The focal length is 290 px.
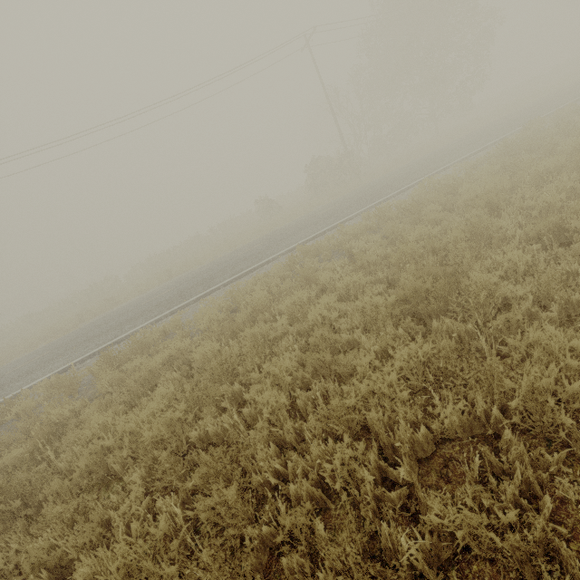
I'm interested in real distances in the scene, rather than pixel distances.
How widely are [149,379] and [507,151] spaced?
13.6 meters

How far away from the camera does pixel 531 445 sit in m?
2.46

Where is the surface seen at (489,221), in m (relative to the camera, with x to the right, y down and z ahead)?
(3.82, -1.31, 5.55)

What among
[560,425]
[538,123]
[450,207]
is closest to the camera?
[560,425]

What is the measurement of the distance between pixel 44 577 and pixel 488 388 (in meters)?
4.74

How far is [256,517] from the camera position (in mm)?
2865

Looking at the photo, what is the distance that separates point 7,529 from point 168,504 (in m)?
2.97

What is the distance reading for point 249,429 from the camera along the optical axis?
4012 mm

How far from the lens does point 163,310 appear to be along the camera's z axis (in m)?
11.0

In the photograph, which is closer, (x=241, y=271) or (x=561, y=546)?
(x=561, y=546)

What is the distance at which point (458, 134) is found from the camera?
25.9 m

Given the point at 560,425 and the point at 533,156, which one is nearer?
the point at 560,425

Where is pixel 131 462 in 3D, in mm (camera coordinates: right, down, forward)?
(-2180, 2380, 3998)

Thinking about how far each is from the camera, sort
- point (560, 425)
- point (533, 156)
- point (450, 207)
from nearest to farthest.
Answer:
point (560, 425) → point (450, 207) → point (533, 156)

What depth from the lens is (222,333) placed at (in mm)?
6727

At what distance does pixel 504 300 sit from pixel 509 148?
979 centimetres

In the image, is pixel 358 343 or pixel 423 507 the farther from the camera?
pixel 358 343

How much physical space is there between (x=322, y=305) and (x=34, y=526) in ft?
15.4

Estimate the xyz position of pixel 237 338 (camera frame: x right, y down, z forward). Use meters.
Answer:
(-1.13, 1.05, 6.30)

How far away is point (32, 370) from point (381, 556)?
44.4 ft

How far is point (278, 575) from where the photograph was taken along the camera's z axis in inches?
93.2

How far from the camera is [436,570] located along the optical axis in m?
2.01

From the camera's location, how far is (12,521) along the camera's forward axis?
402 centimetres
